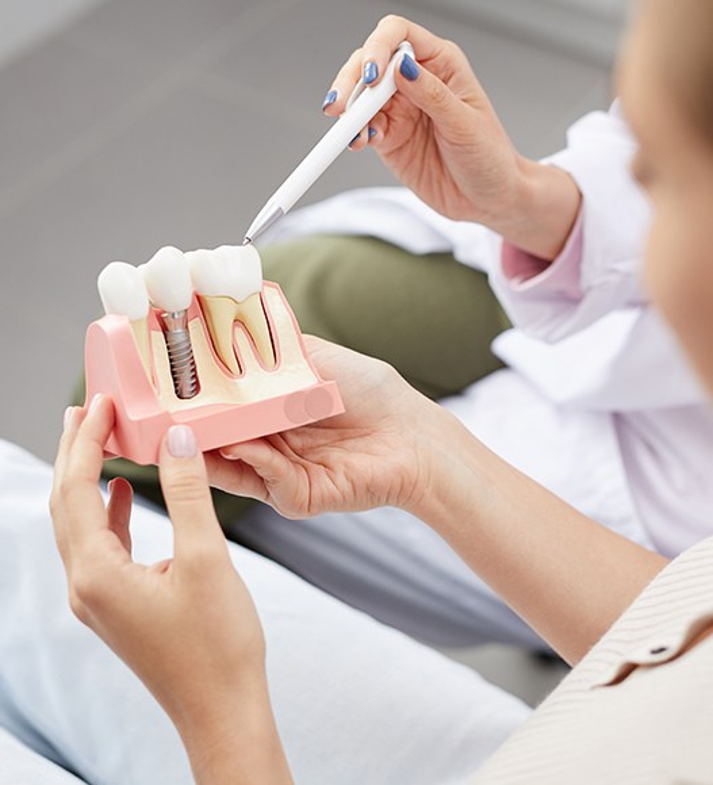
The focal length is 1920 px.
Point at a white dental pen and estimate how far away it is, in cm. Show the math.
Pixel: (330, 146)
Opposite edges: (246, 241), (411, 49)
Apparent span = sqrt((411 - 246)^2 + (241 - 49)^2) = 253 px
True span ≈ 11.7 cm
Distance = focal length * true span / apparent span = 1920 * 11.7 / 253 = 88.8 cm
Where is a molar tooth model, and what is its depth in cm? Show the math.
Pixel: (199, 353)
Opposite edges: (91, 324), (337, 391)
Apparent span = sqrt((337 - 91)^2 + (391 - 324)^2) = 255 px
True span ≈ 11.2 cm
Distance = focal length * true span / apparent span = 1920 * 11.2 / 255 = 84.3 cm
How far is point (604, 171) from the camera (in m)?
1.103
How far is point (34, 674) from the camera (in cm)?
93.9
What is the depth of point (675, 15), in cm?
58.7
